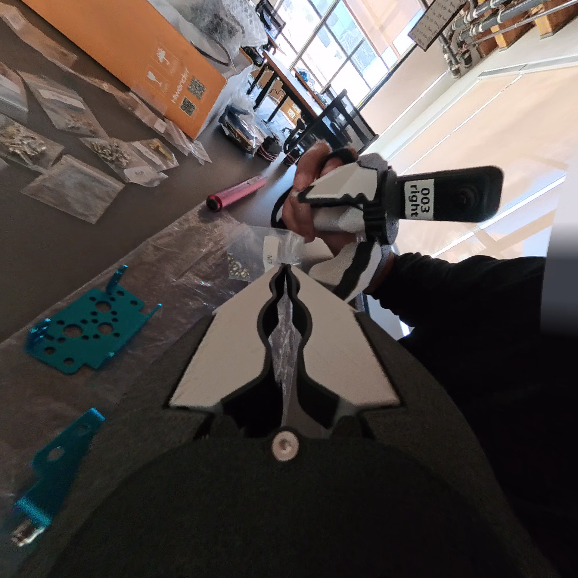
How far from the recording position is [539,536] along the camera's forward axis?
0.188 m

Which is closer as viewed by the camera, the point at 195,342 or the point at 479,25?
the point at 195,342

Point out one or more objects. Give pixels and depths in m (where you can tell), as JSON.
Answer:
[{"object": "orange box", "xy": [131, 53], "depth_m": 0.272}, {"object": "blue perforated plate", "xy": [87, 331], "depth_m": 0.139}, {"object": "small clear plastic bag", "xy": [278, 242]}, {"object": "plastic sheet", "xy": [188, 250], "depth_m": 0.226}, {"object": "pink cylinder", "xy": [237, 192], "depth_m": 0.313}, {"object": "blue bracket", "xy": [59, 463], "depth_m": 0.093}]

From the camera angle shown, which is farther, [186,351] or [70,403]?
[70,403]

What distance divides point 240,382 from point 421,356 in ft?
1.157

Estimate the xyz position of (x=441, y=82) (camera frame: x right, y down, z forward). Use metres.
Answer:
(2.872, -3.885, 4.559)

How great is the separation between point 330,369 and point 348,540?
37mm

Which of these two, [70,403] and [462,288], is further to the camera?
[462,288]

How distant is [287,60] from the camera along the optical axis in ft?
14.725

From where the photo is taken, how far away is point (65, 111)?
0.211 meters

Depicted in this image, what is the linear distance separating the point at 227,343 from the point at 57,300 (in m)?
0.126

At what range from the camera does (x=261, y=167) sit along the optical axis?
468 millimetres

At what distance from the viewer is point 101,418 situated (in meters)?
0.107

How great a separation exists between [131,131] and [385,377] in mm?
333

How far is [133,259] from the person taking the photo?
0.603ft

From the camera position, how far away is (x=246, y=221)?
0.325 meters

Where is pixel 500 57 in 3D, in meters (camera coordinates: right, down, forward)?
(3.210, -3.517, 3.681)

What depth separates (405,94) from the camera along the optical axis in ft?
15.729
